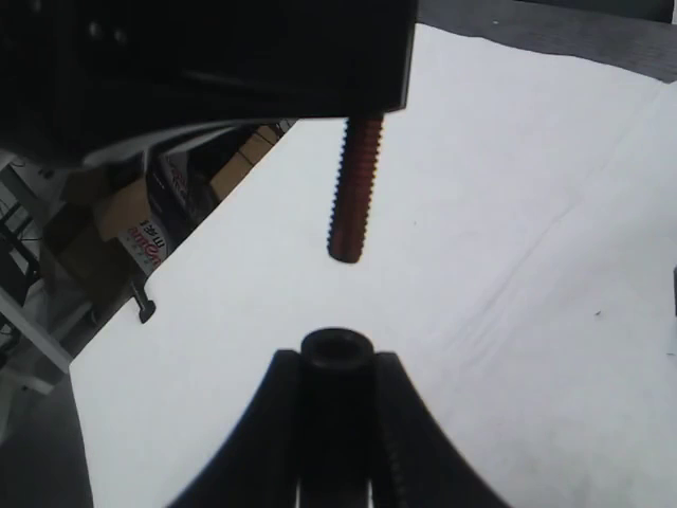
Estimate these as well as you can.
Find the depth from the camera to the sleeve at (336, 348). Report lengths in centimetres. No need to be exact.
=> 11 centimetres from the camera.
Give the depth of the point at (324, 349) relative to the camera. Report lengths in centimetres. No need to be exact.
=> Depth: 11 centimetres.
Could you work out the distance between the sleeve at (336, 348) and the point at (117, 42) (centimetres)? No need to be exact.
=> I get 7 centimetres.
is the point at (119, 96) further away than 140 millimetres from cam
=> no
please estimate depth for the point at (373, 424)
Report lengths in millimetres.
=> Somewhere near 105 millimetres.
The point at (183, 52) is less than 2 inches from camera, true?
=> no
